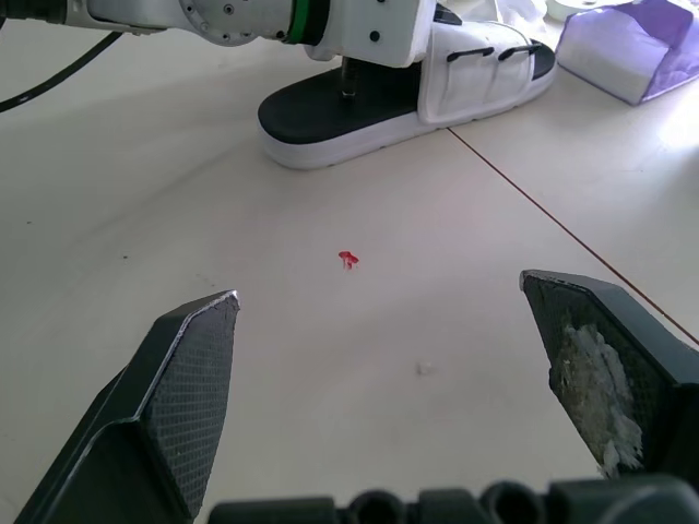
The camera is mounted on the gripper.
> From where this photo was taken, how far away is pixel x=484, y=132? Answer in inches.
13.6in.
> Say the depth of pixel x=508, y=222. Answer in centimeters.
29.0cm.
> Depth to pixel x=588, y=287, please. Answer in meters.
0.077m.
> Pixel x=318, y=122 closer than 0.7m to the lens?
Yes.
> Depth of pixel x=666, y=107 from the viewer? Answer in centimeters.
37.1cm.
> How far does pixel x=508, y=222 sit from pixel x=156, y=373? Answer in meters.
0.267m.
